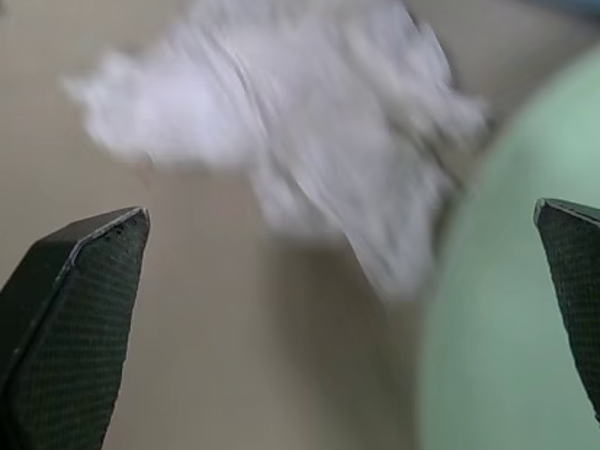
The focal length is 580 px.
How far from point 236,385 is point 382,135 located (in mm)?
71

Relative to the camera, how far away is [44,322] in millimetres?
63

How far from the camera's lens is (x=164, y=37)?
0.551 feet

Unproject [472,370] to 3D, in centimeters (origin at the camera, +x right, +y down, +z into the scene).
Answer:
(3.7, 3.1, 12.8)

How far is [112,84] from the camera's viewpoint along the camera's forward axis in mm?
161

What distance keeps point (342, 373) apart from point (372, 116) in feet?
0.211

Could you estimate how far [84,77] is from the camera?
0.166 metres

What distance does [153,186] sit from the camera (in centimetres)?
15.2

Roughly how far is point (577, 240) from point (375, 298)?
5.4cm

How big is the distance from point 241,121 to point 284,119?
0.45 inches

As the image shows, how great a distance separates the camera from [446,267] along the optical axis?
0.441 ft

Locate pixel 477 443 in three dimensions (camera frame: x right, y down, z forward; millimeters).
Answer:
(37, 45, 123)

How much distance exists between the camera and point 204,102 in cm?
15.5

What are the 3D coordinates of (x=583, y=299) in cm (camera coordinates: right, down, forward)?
(4.3, 1.1, 8.9)

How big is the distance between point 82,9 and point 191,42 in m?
0.042

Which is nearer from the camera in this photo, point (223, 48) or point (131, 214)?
point (131, 214)

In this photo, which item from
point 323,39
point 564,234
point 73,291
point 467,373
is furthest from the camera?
point 323,39

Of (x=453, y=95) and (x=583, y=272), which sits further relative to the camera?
(x=453, y=95)

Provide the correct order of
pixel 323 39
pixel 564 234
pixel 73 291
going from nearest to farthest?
1. pixel 73 291
2. pixel 564 234
3. pixel 323 39

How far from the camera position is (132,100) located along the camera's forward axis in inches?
6.22

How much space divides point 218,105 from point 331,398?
3.17 inches

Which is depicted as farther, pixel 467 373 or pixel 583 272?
pixel 467 373

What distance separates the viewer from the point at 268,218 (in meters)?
0.145
